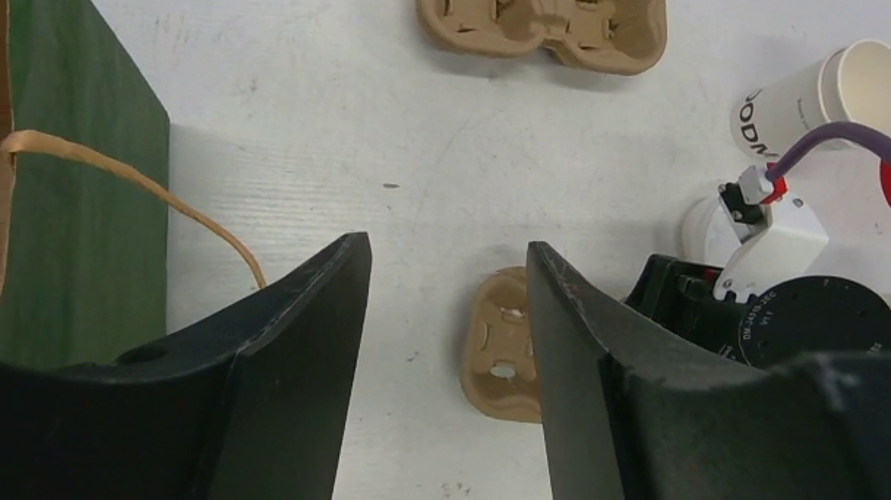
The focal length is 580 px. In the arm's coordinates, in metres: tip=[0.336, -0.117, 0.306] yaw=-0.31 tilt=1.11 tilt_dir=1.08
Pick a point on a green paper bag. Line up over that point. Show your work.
Green paper bag: pixel (82, 234)
Where the gripper would land: (327, 277)
Gap right in the picture ≈ -0.104 m
Gap up in the picture ≈ 0.008 m
Picture right, in the arm's axes = (cos(yaw), sin(yaw)) = (cos(-0.31), sin(-0.31)) = (0.952, -0.305)
Picture up, in the arm's axes = (-sin(yaw), cos(yaw)) = (0.305, 0.952)
Move = gap right × picture right + gap up × picture up = -0.104 × (0.952, -0.305) + 0.008 × (0.305, 0.952) = (-0.097, 0.039) m
Goal = tip + move = (0.336, -0.117) + (-0.097, 0.039) = (0.239, -0.078) m
Distance to move = √((-0.097)² + 0.039²) = 0.105 m
Already lined up (within 0.02 m)? 0.105 ≥ 0.02, so no
